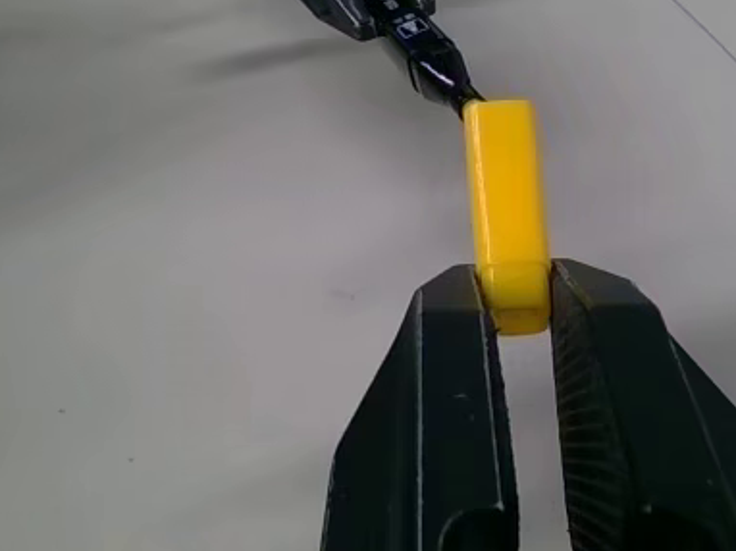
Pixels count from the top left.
Looking at this photo, what's the depth of the marker seen at 409,33?
A: 16 cm
B: 25 cm
=> A
Please determine how far apart the cap seen at 505,207 and the marker seen at 409,33 are.
A: 8 cm
B: 4 cm
=> A
I'd like to know which is nearer the camera: the cap seen at 505,207 or the point at 469,395.
A: the point at 469,395
B: the cap seen at 505,207
=> A
From this vantage point, how far off is the point at 505,326?
A: 10 cm
B: 18 cm
=> A
